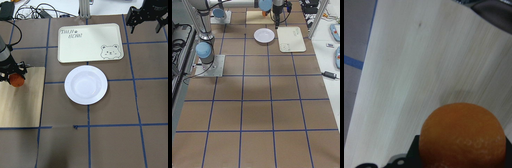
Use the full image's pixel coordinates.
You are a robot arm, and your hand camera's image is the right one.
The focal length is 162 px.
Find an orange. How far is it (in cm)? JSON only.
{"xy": [463, 134], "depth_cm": 11.3}
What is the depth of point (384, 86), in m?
0.18
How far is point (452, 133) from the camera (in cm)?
11.4
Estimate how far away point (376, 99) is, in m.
0.18
